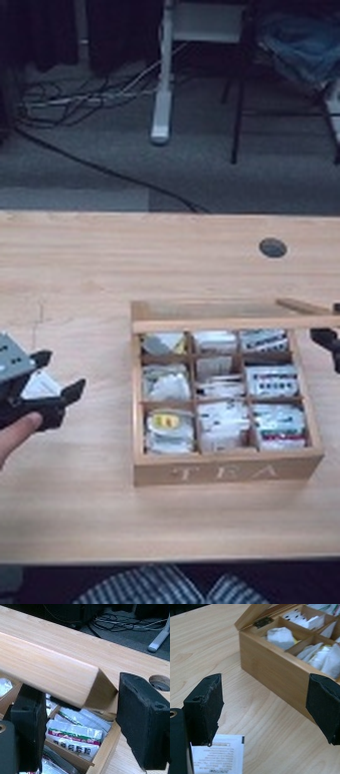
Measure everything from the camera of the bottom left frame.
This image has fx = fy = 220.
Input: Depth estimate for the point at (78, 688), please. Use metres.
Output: Close to 0.069 metres.
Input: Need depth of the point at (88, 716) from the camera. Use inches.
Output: 10.6 inches or so.
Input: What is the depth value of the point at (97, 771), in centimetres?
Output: It's about 22.1 centimetres away.
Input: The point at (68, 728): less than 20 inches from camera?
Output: Yes
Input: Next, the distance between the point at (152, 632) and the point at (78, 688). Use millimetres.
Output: roughly 2137 millimetres
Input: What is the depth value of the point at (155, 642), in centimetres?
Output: 182.8 centimetres, roughly.
